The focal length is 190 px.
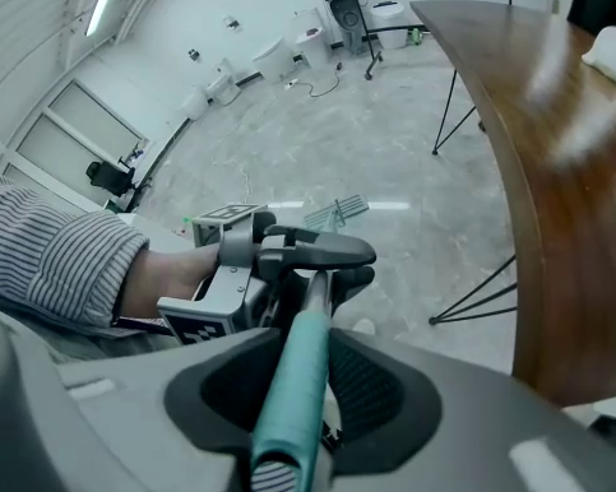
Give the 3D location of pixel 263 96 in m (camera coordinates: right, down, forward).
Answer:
(-0.606, -2.035, 2.163)

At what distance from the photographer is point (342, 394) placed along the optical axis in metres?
0.092

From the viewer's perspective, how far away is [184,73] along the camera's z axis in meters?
2.671

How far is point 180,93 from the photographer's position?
306.6 cm

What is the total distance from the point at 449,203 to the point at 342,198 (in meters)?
0.536

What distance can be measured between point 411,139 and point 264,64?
2.374 metres

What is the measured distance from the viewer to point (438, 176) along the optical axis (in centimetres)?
82.7

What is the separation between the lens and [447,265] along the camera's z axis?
2.259 feet

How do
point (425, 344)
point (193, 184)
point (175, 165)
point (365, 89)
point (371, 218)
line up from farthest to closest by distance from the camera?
point (175, 165)
point (193, 184)
point (365, 89)
point (371, 218)
point (425, 344)

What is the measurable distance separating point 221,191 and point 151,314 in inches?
64.31

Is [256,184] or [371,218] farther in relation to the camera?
[256,184]

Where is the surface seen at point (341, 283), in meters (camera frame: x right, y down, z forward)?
(0.035, 0.040, 0.199)

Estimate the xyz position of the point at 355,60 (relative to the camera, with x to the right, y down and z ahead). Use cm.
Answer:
(56.2, -215.9, 166.3)

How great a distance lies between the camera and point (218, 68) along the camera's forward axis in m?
2.357

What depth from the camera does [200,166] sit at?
6.657 ft

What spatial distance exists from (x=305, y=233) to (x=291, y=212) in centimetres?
96.9

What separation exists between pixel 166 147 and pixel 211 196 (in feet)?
10.266

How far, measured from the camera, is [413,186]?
866 millimetres

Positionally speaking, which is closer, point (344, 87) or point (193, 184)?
point (344, 87)

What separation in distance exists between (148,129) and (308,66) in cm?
344.8

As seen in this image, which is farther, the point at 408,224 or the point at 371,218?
the point at 371,218

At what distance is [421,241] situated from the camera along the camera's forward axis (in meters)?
0.766

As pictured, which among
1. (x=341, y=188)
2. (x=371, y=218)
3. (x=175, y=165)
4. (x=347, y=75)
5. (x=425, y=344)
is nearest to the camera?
(x=425, y=344)
